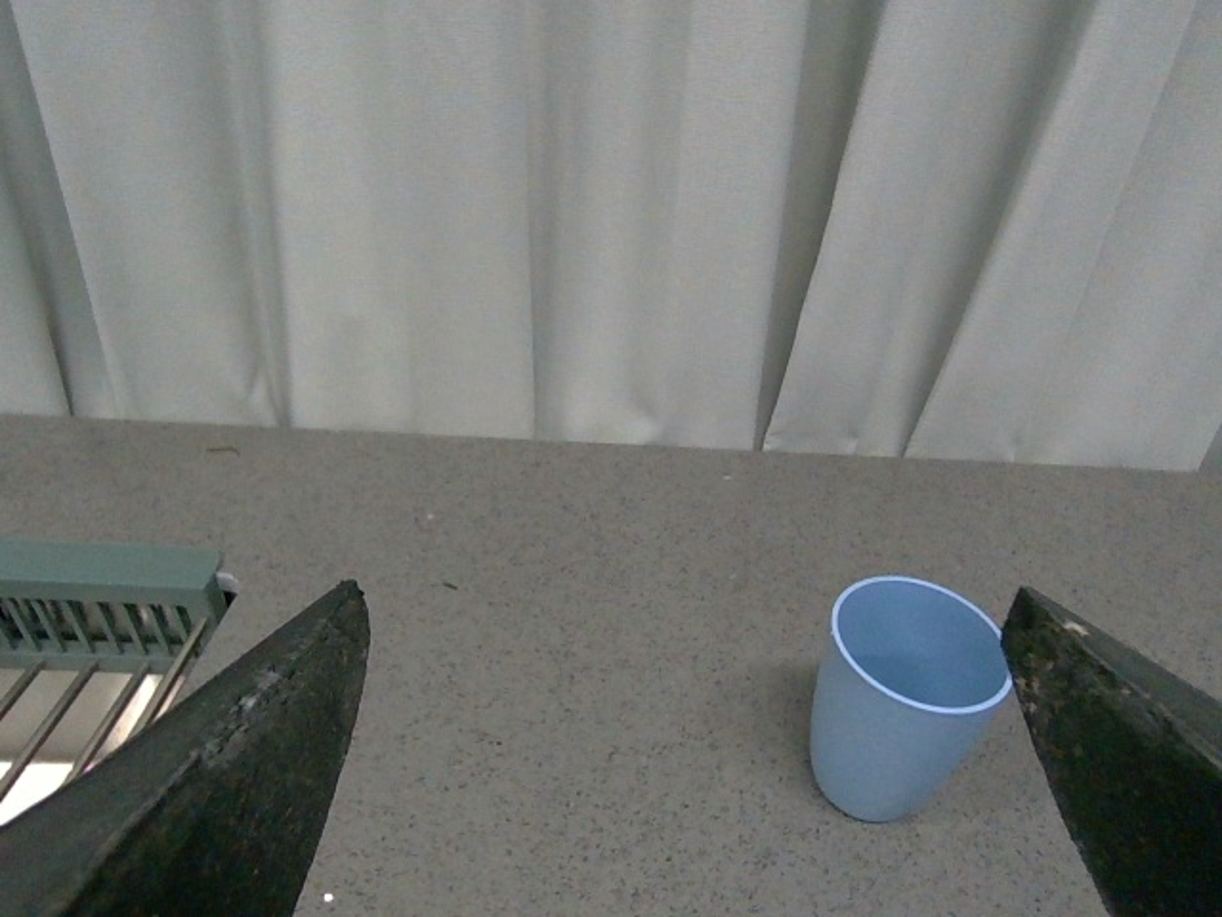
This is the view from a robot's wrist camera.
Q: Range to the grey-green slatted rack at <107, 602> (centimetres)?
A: 47.1 cm.
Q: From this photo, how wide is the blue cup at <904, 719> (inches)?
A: 3.0 in.
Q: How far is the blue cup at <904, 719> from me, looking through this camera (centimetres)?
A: 32.0 cm.
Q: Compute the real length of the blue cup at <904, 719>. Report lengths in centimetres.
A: 12.0 cm.
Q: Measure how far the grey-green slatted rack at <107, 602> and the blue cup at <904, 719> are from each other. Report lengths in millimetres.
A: 463 mm.
